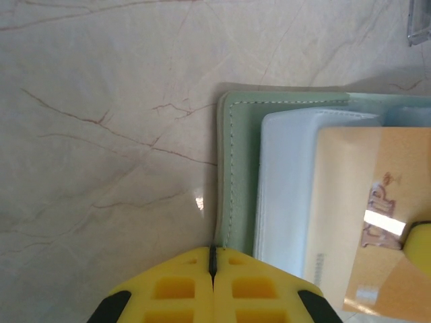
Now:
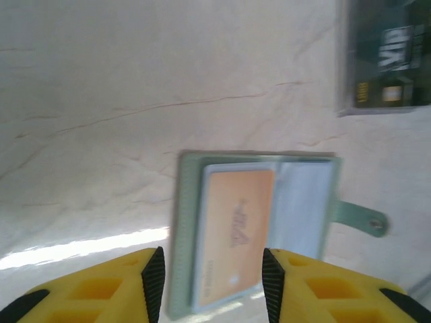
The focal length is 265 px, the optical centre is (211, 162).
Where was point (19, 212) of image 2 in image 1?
out of view
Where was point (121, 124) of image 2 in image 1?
[48, 41]
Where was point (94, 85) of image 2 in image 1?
out of view
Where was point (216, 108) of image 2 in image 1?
[256, 14]
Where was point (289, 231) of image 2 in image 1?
hidden
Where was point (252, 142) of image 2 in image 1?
[319, 83]
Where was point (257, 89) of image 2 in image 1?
out of view
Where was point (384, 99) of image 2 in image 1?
out of view
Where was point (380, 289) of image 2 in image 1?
on the gripper
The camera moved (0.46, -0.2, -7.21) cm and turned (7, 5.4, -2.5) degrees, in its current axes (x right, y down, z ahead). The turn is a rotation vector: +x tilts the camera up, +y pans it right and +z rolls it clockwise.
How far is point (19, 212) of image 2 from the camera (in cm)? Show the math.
Match in image 1: out of view, so can't triangulate
Depth by eye ≈ 10.9 cm
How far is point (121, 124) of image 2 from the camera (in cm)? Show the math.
Match in image 1: (48, 41)
Lens distortion: small
With the camera's turn undone = (48, 41) rotated by (-7, -5.4, 2.5) degrees = (26, 65)
Shift in x = 26 − 121 = -95 px
Pixels from centre = 26 − 211 = -185 px
Depth = (focal length × move right − pixels from centre × move ahead) / shift = (265 × 0.46 − (-185) × (-7.21)) / (-95) = (121.9 − 1333.85) / (-95) = -1211.95 / (-95) = 12.8 cm
